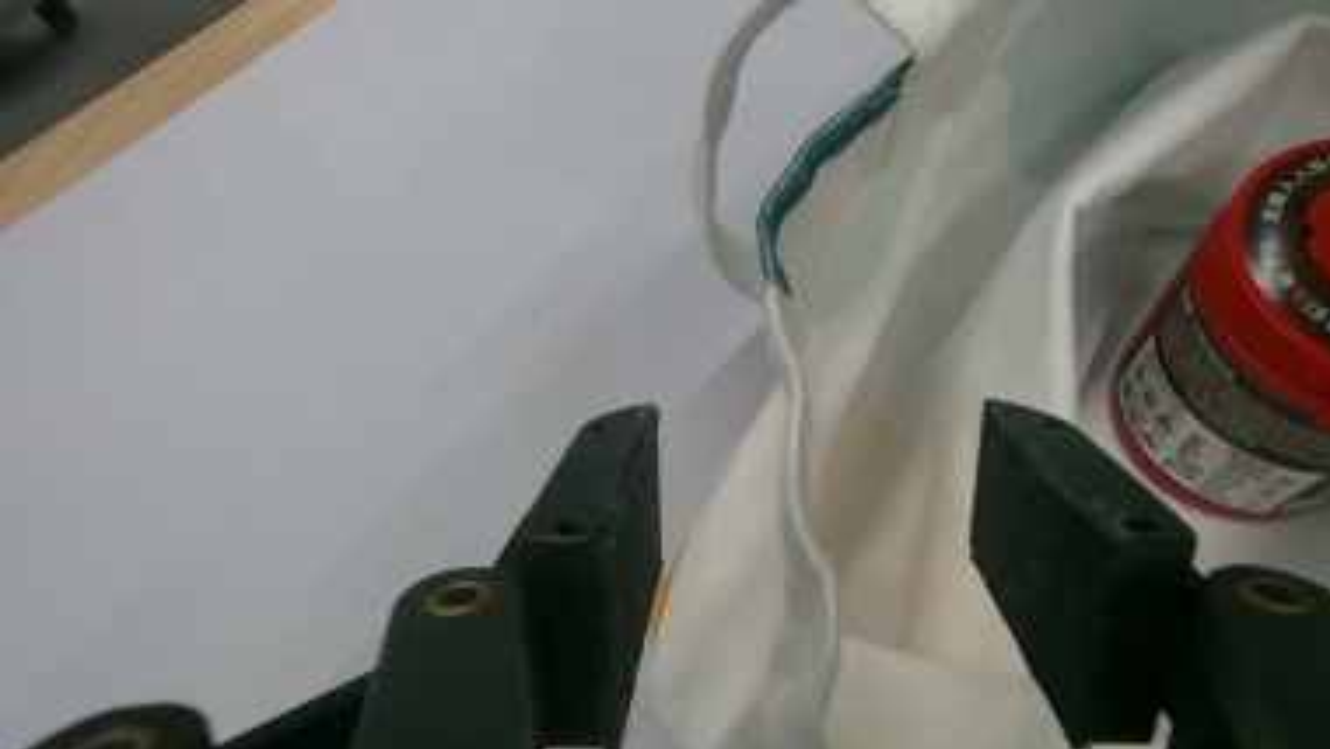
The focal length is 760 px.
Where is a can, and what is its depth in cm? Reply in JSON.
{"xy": [1300, 362], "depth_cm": 14.5}
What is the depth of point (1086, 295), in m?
0.224
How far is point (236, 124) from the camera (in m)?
0.310
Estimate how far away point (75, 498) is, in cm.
23.8
